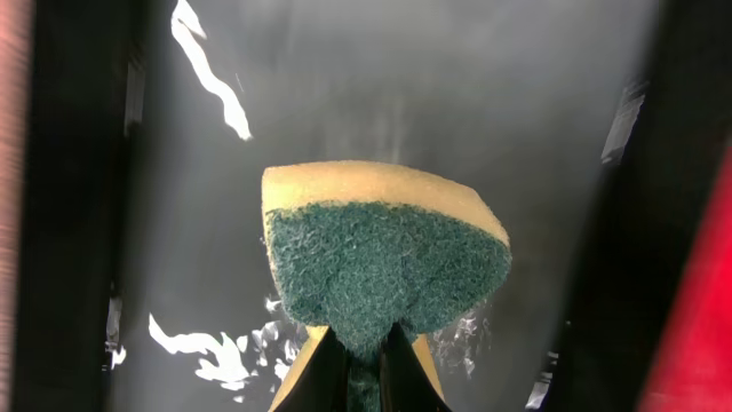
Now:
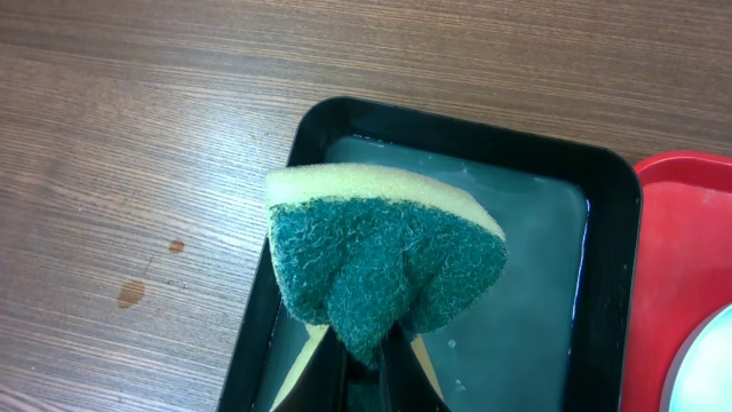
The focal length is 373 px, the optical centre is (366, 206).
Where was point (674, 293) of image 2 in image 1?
out of view
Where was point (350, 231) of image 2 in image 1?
moved
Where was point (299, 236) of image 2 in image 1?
moved
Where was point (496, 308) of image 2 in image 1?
[511, 121]
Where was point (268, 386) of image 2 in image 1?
[121, 269]
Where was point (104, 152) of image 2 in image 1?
out of view
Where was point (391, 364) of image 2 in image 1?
on the gripper
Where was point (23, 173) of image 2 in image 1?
out of view
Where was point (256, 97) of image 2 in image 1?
out of view
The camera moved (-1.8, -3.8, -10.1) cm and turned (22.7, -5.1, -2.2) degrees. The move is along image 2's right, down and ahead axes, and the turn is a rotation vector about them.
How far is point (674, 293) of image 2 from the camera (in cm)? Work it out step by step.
In image 1: out of view, so can't triangulate
Estimated depth ~ 21.4 cm
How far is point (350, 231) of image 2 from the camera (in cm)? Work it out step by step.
In image 1: it moved, so can't triangulate
Estimated depth ~ 6.9 cm
